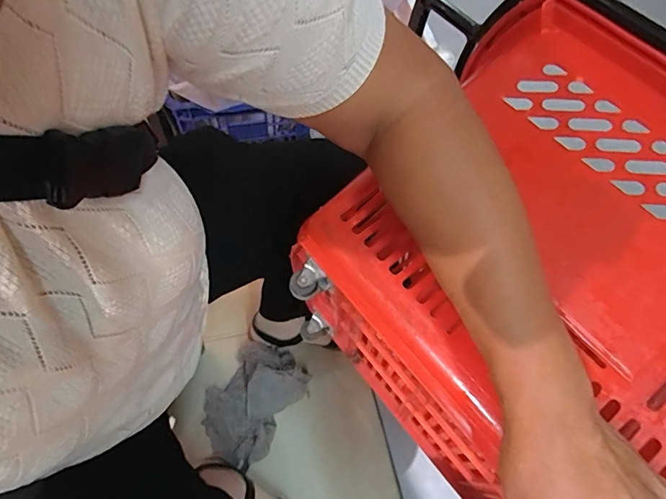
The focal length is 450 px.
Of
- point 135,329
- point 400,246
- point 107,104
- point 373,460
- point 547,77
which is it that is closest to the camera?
point 107,104

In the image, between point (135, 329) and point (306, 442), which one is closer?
point (135, 329)

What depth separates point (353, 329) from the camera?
44.9cm

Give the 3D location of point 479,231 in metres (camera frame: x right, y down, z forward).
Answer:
(0.089, -0.011, 0.273)

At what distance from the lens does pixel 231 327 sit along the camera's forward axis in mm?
931

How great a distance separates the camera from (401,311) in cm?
33.6

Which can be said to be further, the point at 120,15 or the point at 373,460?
the point at 373,460

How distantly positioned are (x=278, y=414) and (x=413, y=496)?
10.70 inches

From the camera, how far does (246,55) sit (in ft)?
0.777

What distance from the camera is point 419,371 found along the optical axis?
32.4 cm

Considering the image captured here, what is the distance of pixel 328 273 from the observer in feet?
1.186

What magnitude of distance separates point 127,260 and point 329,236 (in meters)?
0.155

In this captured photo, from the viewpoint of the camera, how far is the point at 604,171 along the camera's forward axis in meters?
0.362

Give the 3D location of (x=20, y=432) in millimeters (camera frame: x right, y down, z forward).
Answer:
(-167, 98, 239)

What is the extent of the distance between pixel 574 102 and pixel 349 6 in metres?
0.244

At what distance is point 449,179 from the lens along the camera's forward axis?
0.275 meters

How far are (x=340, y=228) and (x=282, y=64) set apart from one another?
0.489 feet

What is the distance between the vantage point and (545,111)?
1.260 feet

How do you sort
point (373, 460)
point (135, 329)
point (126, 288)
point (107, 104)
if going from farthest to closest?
point (373, 460), point (135, 329), point (126, 288), point (107, 104)

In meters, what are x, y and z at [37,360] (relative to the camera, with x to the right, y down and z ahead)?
(-0.154, 0.058, 0.233)

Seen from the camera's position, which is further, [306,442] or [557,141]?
[306,442]

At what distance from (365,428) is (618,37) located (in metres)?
0.696

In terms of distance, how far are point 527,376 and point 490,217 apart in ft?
0.310
